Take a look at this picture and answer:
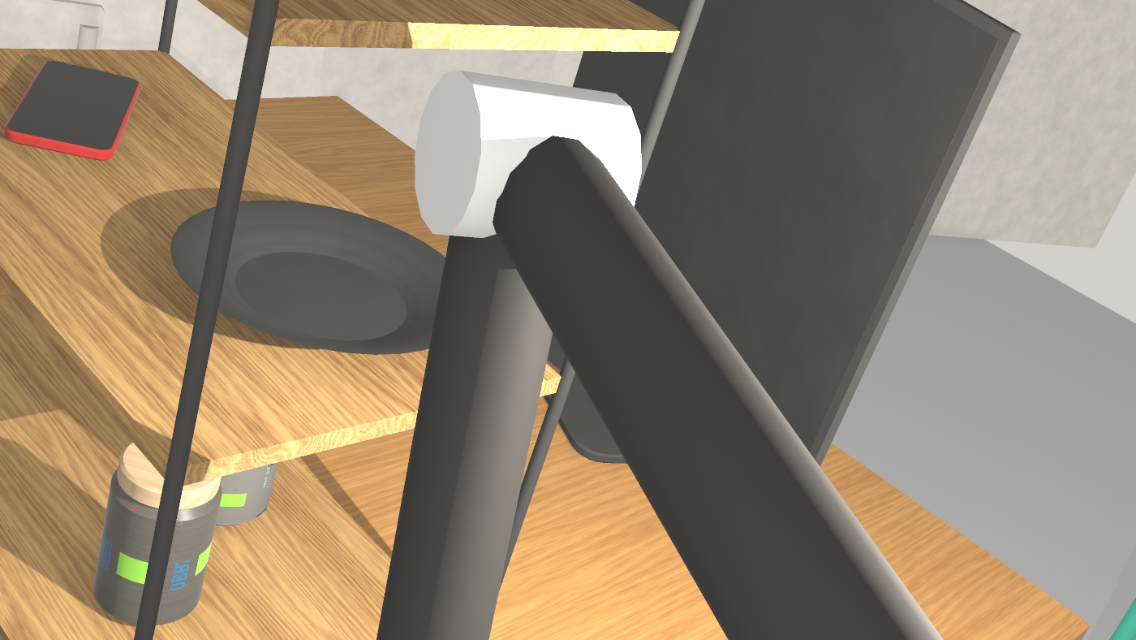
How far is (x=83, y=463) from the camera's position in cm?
97.5

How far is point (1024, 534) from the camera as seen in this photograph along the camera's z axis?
3.198 metres

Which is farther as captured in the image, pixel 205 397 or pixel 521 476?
pixel 205 397

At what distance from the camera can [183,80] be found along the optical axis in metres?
1.066

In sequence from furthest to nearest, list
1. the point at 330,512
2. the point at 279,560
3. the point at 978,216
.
the point at 978,216, the point at 330,512, the point at 279,560

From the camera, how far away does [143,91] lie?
1022 mm

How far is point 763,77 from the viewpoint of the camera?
112.0cm

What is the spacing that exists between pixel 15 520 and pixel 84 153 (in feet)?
0.840

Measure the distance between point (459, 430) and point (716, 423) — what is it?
6.87 inches

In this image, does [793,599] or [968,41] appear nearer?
[793,599]

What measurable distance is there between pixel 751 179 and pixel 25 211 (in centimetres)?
58.8

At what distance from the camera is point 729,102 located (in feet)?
3.824

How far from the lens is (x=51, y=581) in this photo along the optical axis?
2.830ft

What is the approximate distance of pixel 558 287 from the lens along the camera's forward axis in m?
0.459

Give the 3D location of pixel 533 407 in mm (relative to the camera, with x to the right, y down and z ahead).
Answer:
(-15, 37, 556)

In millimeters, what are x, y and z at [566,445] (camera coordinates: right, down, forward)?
(-1, 116, 1217)

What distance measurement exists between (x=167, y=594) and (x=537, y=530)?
0.341m

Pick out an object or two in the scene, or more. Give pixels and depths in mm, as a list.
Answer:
- plate (320,276): 836 mm
- monitor (801,178): 1061 mm
